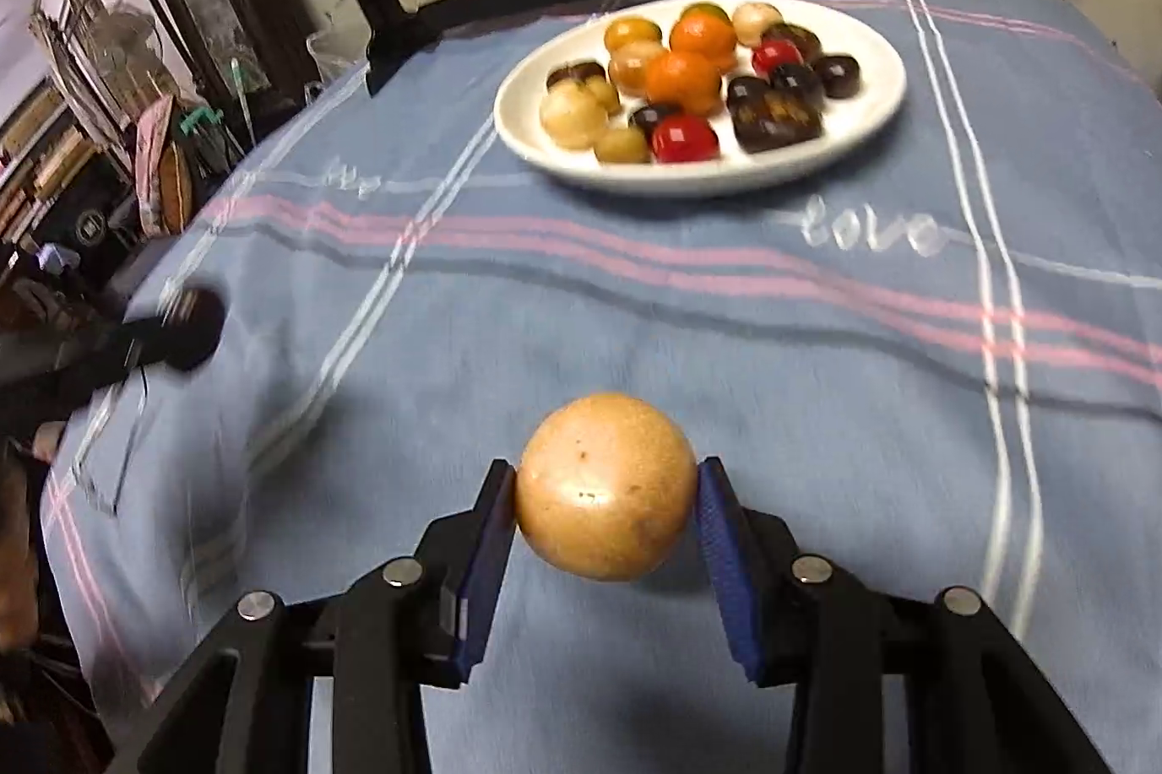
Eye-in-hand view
What is the distance between the camera and the tan round fruit at (609,469)? No need to be exact. 111 mm.
How wide is the tan round fruit at (609,469) from the gripper's point of view? No need to be exact. 42 mm.
Not the pixel distance, the real one: how far is the red tomato at (684,138) from the dark brown fruit at (768,122)? No need to be exact. 44 mm.
